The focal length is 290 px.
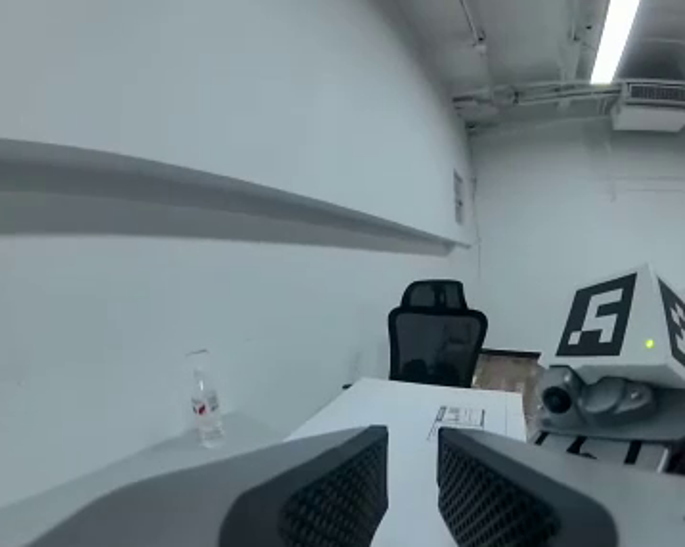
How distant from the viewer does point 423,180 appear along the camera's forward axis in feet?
6.77

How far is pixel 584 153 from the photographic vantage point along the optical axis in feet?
8.61

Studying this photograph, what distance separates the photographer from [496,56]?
2197 millimetres

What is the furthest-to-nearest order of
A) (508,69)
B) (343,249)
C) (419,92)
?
1. (508,69)
2. (419,92)
3. (343,249)

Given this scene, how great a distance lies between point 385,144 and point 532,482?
5.695ft

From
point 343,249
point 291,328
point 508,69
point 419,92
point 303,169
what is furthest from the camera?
point 508,69

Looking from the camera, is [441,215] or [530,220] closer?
[441,215]

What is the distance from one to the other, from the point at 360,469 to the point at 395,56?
2223 millimetres

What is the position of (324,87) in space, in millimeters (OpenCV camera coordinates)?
(-105, -789, 1140)

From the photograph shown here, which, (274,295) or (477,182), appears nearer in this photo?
(274,295)

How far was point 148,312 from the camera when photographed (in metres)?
0.77

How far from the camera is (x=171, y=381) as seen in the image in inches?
31.52

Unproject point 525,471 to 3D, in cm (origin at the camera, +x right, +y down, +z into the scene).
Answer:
(4.8, 5.6, 5.9)

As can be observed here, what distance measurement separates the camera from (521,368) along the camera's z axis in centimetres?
269.3

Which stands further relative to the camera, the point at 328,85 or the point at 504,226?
the point at 504,226

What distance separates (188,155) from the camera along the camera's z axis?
71.5 centimetres

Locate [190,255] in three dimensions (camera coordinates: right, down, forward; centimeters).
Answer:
(-47.0, -5.9, 88.1)

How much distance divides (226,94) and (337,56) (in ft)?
2.31

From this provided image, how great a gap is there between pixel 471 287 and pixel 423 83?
233.1 centimetres

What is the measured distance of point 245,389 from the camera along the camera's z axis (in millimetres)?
1001

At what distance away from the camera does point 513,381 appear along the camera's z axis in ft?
8.06

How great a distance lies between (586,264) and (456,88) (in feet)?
8.23

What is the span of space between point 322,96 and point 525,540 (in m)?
1.36
